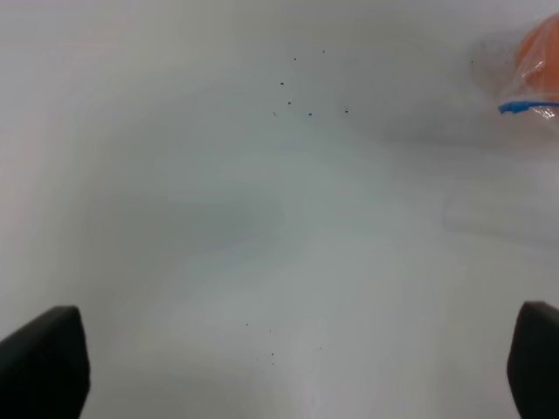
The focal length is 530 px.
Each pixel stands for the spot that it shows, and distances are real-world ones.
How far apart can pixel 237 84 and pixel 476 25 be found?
257 millimetres

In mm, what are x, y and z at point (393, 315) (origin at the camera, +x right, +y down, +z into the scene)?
(82, 77, 378)

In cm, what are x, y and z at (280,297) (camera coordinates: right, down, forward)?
(0.2, 6.5, 38.5)

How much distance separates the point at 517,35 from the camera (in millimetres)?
543

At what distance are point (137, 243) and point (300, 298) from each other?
0.13 metres

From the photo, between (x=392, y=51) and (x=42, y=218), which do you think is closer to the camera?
(x=42, y=218)

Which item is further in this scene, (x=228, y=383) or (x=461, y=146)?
(x=461, y=146)

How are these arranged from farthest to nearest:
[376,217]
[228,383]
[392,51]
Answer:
1. [392,51]
2. [376,217]
3. [228,383]

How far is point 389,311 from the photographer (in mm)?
380

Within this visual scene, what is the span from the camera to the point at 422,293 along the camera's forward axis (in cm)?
38.8

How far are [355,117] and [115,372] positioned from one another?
290mm

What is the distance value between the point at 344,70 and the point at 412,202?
0.16 metres

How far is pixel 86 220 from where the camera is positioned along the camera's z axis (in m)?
0.42

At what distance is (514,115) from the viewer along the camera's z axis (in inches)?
19.05

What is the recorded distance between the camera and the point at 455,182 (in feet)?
1.45

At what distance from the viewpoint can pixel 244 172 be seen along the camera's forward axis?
17.59 inches

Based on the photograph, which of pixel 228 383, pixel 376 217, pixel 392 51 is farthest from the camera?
pixel 392 51

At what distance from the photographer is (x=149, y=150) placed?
459 millimetres

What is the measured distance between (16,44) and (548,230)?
515 millimetres

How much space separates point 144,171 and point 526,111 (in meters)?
0.34

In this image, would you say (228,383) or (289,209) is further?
(289,209)

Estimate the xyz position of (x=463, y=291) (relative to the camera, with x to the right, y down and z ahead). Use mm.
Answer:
(135, 61, 389)

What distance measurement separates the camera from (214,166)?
45.0 centimetres
